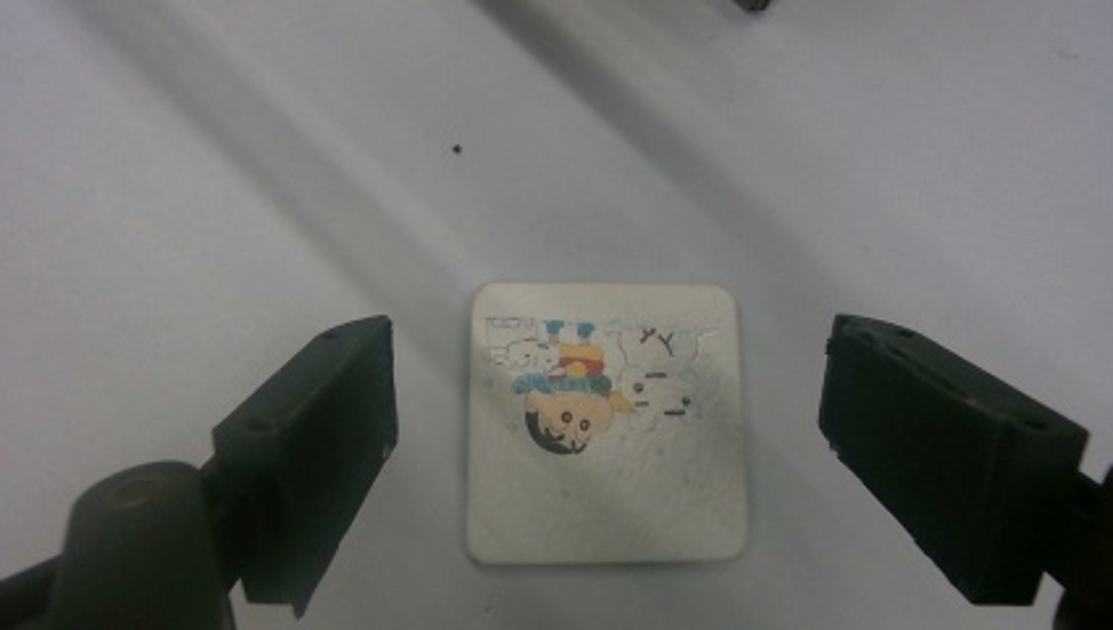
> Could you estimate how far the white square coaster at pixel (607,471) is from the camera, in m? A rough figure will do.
0.12 m
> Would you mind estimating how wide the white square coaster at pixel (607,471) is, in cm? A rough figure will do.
6 cm
